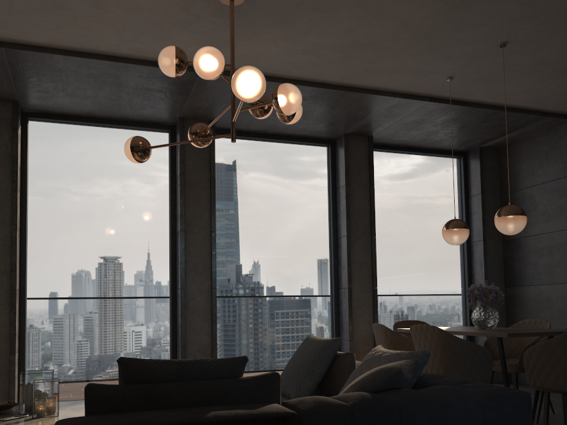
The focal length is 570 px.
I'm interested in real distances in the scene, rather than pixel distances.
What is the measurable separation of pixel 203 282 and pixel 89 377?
1.50 meters

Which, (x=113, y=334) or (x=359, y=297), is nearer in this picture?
(x=113, y=334)

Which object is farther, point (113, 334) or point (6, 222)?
point (113, 334)

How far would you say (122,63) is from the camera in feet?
15.9

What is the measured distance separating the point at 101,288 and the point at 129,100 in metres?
1.91

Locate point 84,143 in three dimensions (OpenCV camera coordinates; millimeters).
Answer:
(-2067, -705, 6031)

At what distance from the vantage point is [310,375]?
136 inches

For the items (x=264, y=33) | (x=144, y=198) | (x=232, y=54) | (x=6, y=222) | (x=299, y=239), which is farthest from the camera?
(x=299, y=239)

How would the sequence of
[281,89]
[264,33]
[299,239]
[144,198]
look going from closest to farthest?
[281,89], [264,33], [144,198], [299,239]

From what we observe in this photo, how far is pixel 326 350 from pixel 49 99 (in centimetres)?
378

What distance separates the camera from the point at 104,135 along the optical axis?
20.1 ft

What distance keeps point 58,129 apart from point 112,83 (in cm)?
112

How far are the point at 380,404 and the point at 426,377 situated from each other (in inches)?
30.6

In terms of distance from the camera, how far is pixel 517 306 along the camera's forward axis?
695 centimetres

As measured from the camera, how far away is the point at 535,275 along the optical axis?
6715mm

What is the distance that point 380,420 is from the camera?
2159mm

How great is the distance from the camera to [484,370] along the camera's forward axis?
3.91m

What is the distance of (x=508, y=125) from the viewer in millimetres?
6551

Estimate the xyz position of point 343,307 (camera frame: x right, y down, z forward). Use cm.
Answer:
(70, 110, 651)

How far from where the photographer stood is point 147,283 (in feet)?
19.6

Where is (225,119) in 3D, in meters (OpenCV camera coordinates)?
(-0.62, -0.98, 6.20)

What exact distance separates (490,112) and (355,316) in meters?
2.64

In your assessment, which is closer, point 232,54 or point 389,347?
point 232,54
